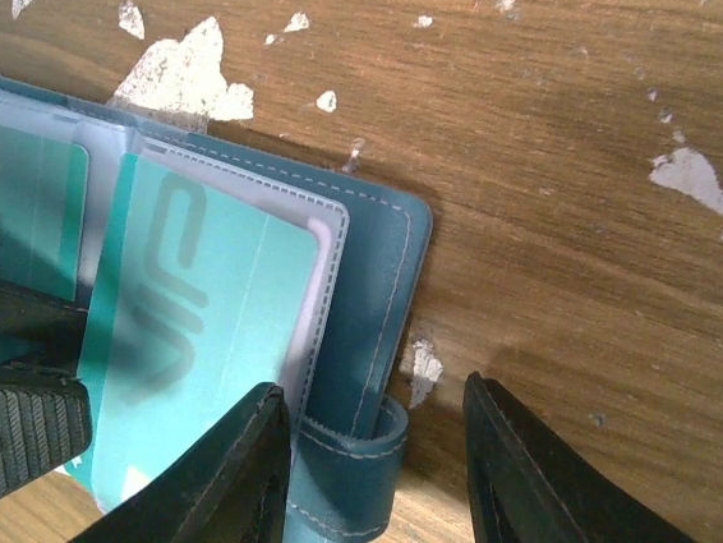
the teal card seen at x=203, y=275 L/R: left
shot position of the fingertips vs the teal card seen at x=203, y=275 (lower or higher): lower
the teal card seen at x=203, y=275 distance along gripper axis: 0.02m
